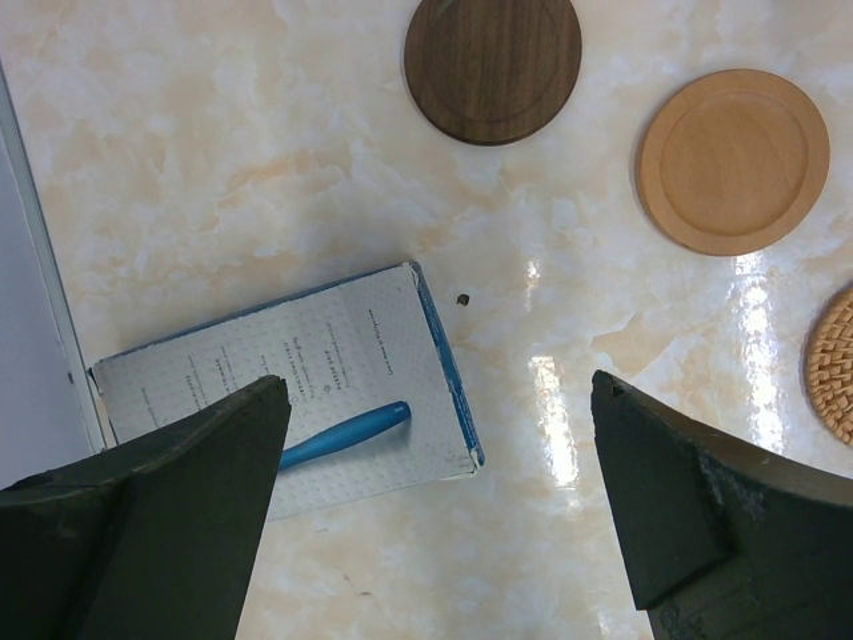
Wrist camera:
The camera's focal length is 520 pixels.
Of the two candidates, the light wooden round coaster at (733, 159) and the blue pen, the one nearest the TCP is the blue pen.
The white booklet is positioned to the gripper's left.
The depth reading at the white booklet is 26.4 cm.
